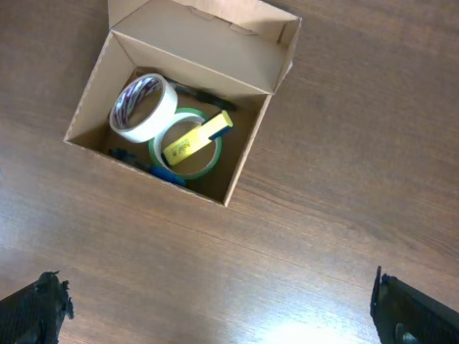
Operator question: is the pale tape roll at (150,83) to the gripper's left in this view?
yes
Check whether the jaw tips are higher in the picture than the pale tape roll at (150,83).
no
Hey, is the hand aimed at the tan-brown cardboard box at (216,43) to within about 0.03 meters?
no
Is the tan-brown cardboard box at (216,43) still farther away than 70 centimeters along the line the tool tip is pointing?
no
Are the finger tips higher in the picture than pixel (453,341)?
yes
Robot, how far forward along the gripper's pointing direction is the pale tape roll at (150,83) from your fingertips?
361 millimeters
